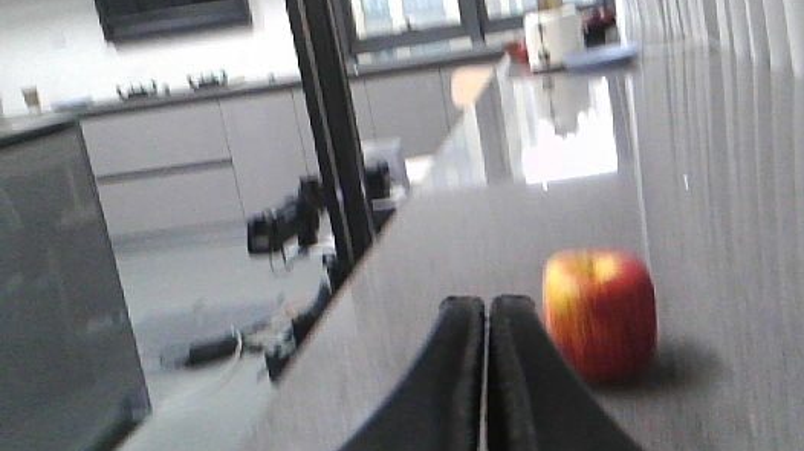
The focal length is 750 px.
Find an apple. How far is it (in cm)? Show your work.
Location: (599, 294)
Opposite edges: (596, 250), (603, 382)
Apparent span = sqrt((603 - 596)^2 + (382 - 250)^2) = 132 px
Real span ≈ 7.8 cm
Depth = focal length * real span / apparent span = 750 * 7.8 / 132 = 44.3 cm
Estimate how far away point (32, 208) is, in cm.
199.6
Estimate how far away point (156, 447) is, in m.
2.191
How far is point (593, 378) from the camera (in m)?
0.425
